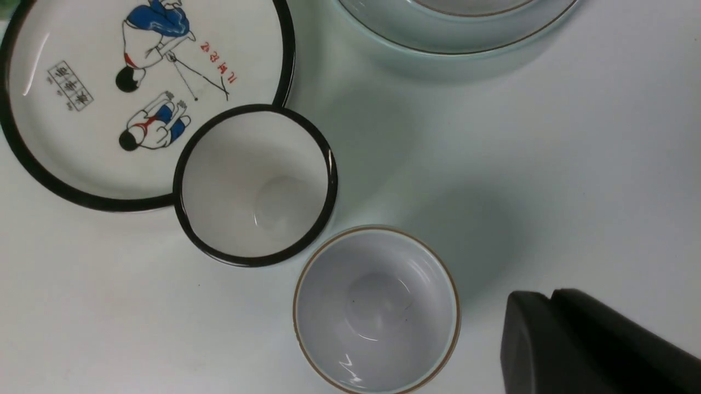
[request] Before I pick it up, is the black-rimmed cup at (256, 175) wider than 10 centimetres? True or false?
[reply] False.
